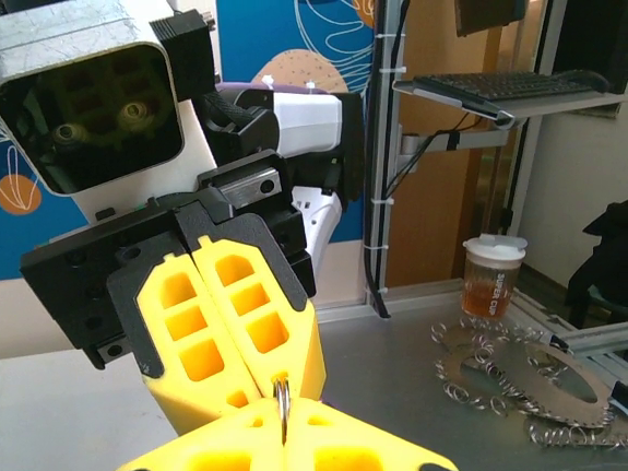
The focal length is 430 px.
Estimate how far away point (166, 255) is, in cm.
14.1
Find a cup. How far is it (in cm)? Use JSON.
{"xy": [495, 256], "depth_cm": 69.7}
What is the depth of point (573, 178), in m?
2.181
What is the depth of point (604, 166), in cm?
201.7
